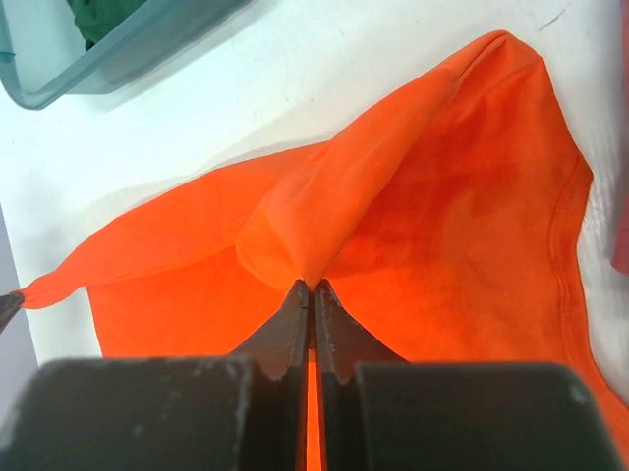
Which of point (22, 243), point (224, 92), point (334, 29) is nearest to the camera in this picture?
point (334, 29)

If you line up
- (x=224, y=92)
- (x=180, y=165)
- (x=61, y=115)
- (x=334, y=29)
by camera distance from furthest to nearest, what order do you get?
1. (x=61, y=115)
2. (x=180, y=165)
3. (x=224, y=92)
4. (x=334, y=29)

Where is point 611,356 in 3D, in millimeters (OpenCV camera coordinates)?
(166, 65, 213)

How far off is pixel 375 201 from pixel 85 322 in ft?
1.600

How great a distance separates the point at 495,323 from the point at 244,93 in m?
0.267

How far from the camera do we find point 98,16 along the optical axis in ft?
1.250

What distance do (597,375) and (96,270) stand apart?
17.00 inches

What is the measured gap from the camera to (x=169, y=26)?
30.9 centimetres

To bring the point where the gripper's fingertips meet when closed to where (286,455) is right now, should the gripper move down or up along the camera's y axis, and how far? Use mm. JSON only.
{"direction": "down", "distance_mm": 18}

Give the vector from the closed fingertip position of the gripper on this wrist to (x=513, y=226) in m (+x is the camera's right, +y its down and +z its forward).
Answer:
(0.119, -0.026, 0.078)

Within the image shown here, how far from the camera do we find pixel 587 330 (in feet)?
0.696

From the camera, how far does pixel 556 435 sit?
0.030 meters

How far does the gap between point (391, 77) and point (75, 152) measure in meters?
0.439

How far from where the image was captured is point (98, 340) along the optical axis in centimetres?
52.5

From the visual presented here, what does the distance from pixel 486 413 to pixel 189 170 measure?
1.274 ft

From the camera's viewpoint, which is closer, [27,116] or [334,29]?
[334,29]

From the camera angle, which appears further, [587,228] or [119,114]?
[119,114]

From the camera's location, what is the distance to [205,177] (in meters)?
0.341

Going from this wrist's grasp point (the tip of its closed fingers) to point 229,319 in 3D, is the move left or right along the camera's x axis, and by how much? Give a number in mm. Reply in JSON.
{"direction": "left", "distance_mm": 82}

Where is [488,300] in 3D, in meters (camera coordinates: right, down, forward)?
(0.109, 0.038, 0.240)

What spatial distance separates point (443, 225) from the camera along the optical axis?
24.9 centimetres

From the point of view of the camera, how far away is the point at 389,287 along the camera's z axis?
277 millimetres

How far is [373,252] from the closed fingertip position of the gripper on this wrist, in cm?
13.8

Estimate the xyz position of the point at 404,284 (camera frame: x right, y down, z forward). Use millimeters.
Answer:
(63, 31, 270)

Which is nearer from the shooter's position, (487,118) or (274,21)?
(487,118)

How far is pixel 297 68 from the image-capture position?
0.982ft

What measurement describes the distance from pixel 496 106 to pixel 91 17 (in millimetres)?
405
